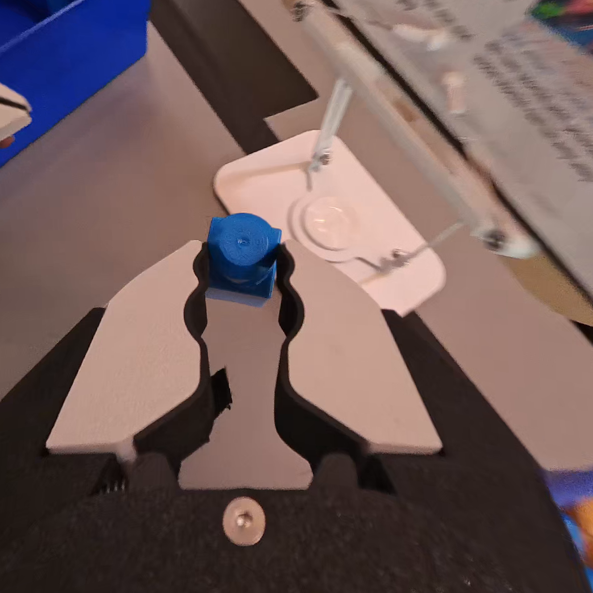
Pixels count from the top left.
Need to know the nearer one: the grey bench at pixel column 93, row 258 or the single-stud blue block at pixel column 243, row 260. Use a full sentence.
Between the single-stud blue block at pixel column 243, row 260 and the grey bench at pixel column 93, row 258, the nearer to the camera turns out to be the single-stud blue block.

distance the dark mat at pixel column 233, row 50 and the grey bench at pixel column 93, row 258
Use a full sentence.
In the real scene, the dark mat at pixel column 233, row 50 and the grey bench at pixel column 93, row 258 are separated by 327 mm, point to point.

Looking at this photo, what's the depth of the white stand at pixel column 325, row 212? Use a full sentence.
The estimated depth of the white stand at pixel column 325, row 212 from the camera is 372 mm.

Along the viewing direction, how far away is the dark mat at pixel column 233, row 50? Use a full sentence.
The distance from the camera to the dark mat at pixel column 233, row 50 is 428 mm.

